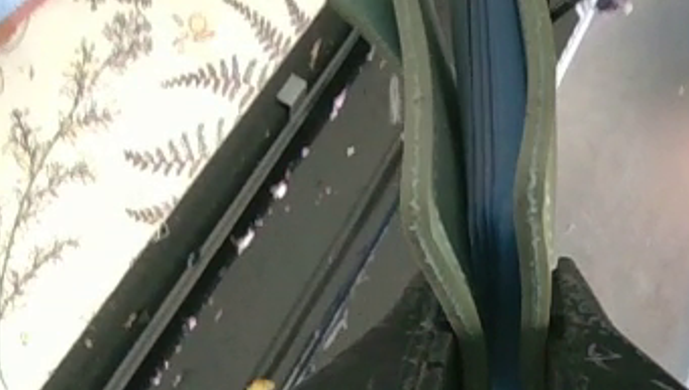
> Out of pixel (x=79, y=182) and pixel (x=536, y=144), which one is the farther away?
Pixel (x=79, y=182)
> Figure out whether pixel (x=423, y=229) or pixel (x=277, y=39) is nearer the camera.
Pixel (x=423, y=229)
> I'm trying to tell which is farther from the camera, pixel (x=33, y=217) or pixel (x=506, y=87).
Pixel (x=33, y=217)
